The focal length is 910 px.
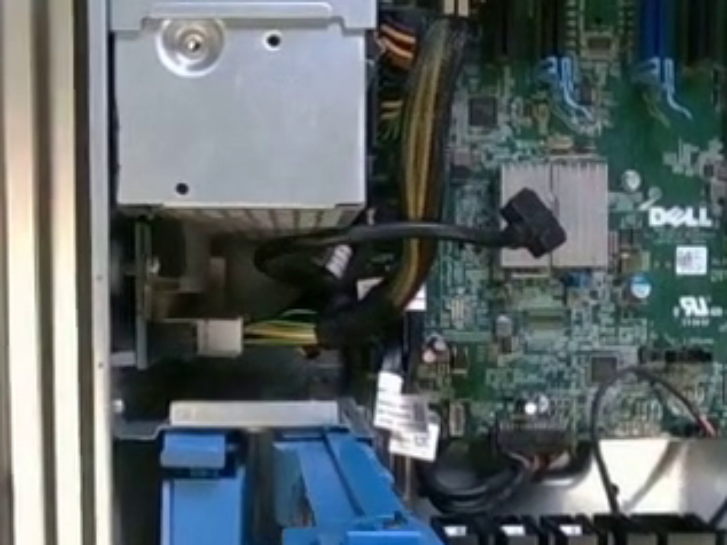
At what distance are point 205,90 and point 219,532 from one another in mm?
116

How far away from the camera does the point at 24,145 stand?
1.279 feet

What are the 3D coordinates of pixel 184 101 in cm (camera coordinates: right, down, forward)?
(-4.5, -4.2, 22.7)

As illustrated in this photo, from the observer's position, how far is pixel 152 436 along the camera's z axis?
0.780 feet

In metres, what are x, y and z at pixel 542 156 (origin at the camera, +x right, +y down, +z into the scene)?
(0.074, -0.047, 0.386)

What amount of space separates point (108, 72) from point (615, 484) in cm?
28.2

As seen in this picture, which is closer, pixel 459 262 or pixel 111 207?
pixel 111 207

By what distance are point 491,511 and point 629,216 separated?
0.137 meters

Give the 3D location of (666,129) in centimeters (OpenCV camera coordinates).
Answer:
(12.6, -5.9, 39.2)

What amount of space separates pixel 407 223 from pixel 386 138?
0.057 metres

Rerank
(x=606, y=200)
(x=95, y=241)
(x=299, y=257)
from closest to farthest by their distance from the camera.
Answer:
(x=95, y=241), (x=299, y=257), (x=606, y=200)

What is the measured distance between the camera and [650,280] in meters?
0.390

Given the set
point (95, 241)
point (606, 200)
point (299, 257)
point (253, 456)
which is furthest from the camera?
point (606, 200)

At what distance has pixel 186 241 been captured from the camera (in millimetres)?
276

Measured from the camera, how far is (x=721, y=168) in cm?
39.3

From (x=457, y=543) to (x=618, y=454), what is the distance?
12.1 cm

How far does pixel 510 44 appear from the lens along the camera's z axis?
38.2cm

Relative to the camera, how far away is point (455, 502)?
1.217 ft

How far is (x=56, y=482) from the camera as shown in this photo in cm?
38.2

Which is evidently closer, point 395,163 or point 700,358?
point 395,163

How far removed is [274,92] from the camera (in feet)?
0.752

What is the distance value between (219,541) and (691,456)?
0.245m

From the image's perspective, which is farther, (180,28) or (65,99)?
(65,99)
